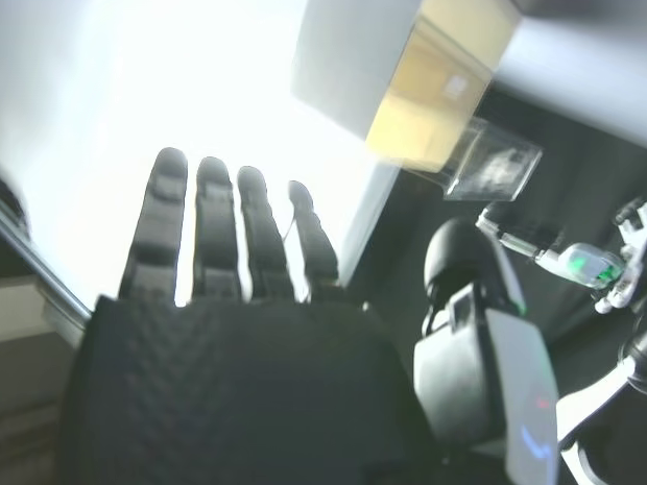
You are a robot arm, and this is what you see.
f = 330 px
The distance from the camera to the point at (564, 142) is 80.5 cm.
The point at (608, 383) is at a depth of 50.8 cm.
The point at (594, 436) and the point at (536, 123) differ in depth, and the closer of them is the point at (594, 436).
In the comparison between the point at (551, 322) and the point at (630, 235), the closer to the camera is the point at (630, 235).
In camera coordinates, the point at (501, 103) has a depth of 89.3 cm.
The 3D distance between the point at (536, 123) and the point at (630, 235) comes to 46.3 cm.
